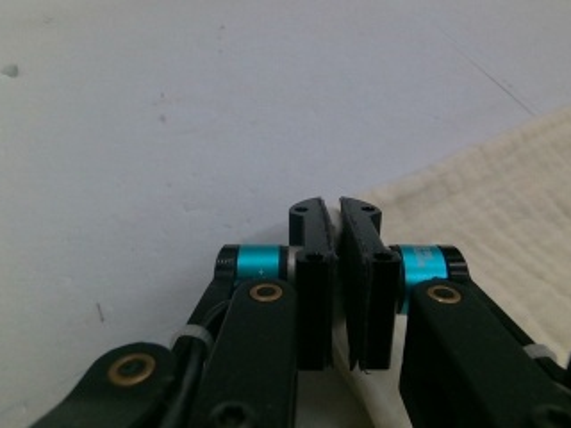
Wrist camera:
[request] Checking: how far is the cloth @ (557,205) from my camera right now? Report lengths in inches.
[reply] About 5.8 in
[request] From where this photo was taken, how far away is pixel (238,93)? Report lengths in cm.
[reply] About 15.4 cm
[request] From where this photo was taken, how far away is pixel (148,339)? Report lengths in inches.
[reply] About 3.9 in
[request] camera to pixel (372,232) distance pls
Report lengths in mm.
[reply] About 85 mm
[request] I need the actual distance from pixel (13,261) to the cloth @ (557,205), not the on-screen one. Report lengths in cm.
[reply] About 18.4 cm
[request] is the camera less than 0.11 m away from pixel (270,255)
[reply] Yes
